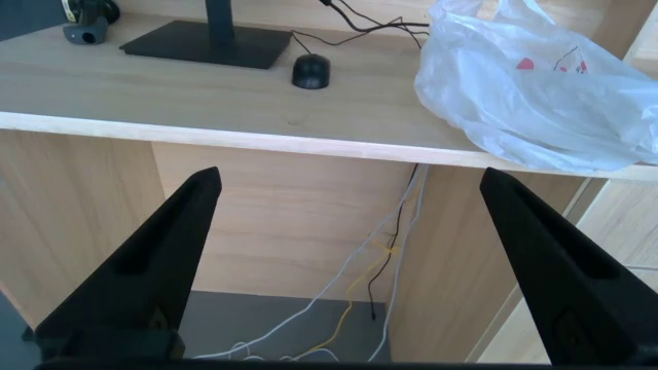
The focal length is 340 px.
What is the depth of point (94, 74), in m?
0.436
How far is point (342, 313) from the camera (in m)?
1.157
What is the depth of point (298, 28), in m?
0.681
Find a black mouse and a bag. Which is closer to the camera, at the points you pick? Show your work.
Black mouse: at (312, 70), depth ≈ 44.3 cm
Bag: at (551, 104), depth ≈ 27.5 cm
Comparison: 27.5 < 44.3
Answer: bag
